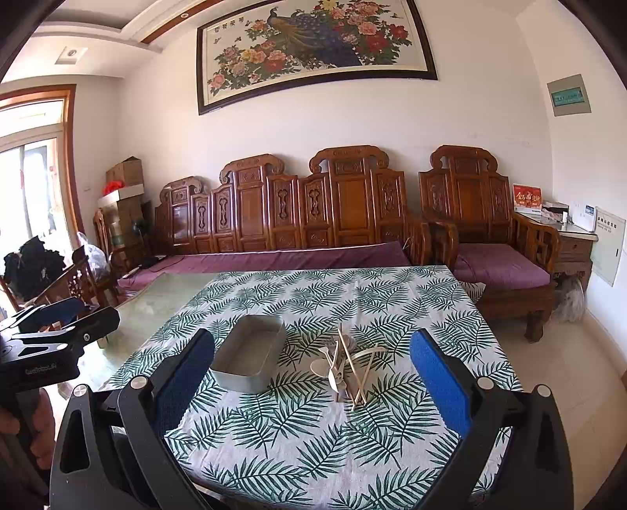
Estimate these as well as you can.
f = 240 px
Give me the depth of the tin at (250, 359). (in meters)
0.514 m

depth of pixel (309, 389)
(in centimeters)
42.4 cm

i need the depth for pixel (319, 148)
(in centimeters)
149.0 cm

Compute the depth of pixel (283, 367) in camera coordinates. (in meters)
0.486 m

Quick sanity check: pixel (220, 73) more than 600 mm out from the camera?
Yep

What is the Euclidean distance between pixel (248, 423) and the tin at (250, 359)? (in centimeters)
17.7 cm

